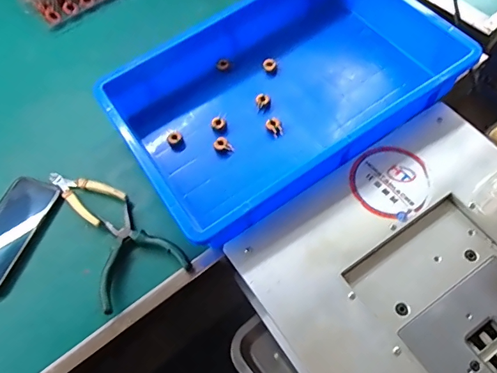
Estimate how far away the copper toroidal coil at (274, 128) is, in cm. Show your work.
Edges: (270, 118), (279, 136)
Actual size parallel to the image plane ≈ 2.9 cm
Size in pixels = sqrt((279 - 270)^2 + (136 - 118)^2) = 20 px
Focal length ≈ 430 px
Depth = focal length * actual size / size in pixels = 430 * 2.9 / 20 = 62.4 cm
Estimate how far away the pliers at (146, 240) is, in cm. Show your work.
Edges: (102, 309), (191, 262)
Actual size parallel to the image plane ≈ 12.6 cm
Size in pixels = sqrt((191 - 102)^2 + (309 - 262)^2) = 101 px
Depth = focal length * actual size / size in pixels = 430 * 12.6 / 101 = 53.6 cm
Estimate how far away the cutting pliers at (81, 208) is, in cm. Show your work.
Edges: (50, 174), (126, 199)
Actual size parallel to the image plane ≈ 11.1 cm
Size in pixels = sqrt((126 - 50)^2 + (199 - 174)^2) = 80 px
Depth = focal length * actual size / size in pixels = 430 * 11.1 / 80 = 59.7 cm
